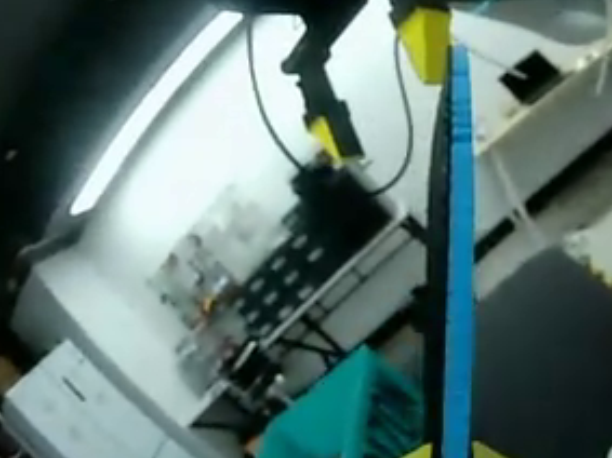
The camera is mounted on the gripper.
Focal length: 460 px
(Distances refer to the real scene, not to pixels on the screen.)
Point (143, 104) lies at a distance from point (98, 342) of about one hundred eighty-three centimetres.
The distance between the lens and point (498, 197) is two hundred ninety-four centimetres.
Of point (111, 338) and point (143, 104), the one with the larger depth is point (111, 338).
